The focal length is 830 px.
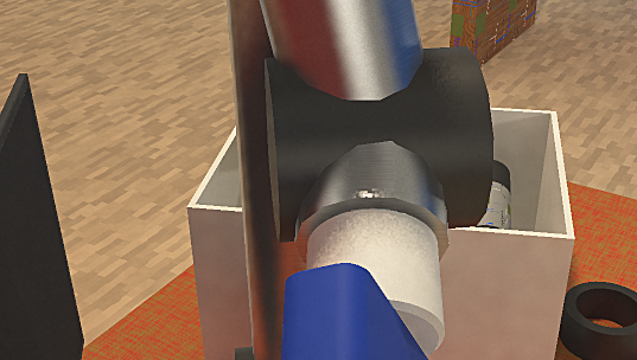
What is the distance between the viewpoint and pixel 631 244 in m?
1.198

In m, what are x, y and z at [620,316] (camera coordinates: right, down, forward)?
(0.379, 0.172, 1.037)

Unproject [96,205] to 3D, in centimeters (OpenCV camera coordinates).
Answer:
(-70.7, 8.2, 266.6)

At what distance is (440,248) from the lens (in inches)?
17.14

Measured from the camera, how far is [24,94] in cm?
74.2

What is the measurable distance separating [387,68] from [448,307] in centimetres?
51.2

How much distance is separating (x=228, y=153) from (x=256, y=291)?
39.8 centimetres

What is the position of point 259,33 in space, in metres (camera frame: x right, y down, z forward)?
(-0.033, -0.082, 0.468)

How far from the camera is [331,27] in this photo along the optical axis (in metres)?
0.418

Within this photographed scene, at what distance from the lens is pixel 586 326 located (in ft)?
3.180

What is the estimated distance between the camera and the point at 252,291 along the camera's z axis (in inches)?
25.15

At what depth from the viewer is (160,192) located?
107.49 inches

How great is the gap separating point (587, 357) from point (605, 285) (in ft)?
0.334

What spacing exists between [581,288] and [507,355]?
0.596 ft

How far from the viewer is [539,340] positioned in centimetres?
89.1

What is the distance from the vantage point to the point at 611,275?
1134 millimetres
